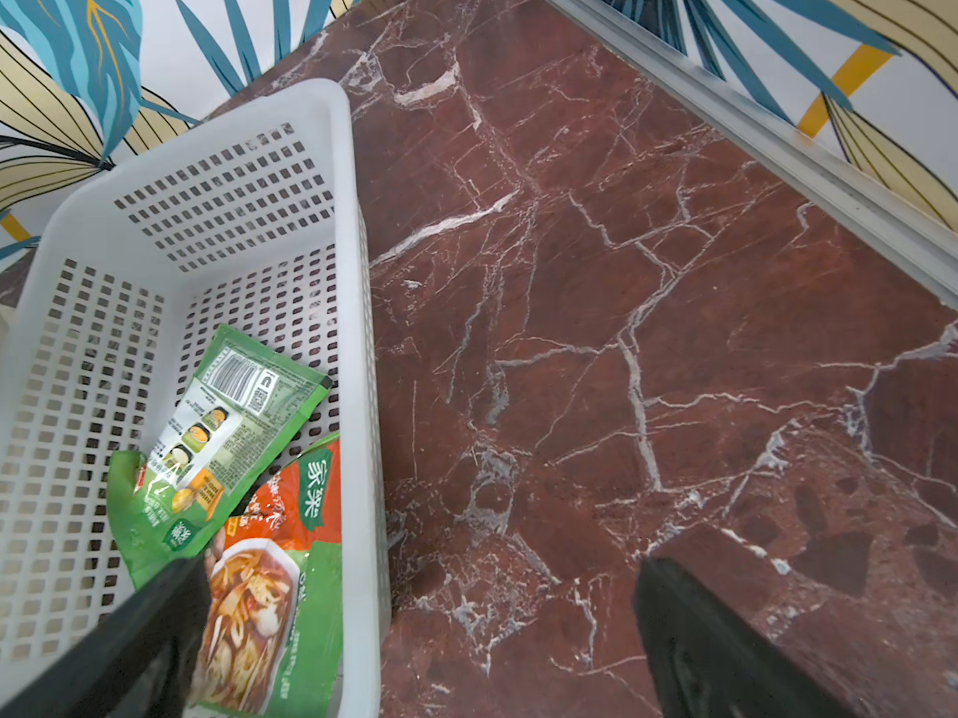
1. How far to go forward till I'm level with the white perforated basket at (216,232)? Give it in mm. Answer in JSON.
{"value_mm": 297}
2. is the green packet at (251,398) left of the jaws
Answer in JSON.
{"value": true}
3. What's the approach distance from the fingertips to the green packet at (251,398)? Give it in mm. Answer in JSON.
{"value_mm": 211}
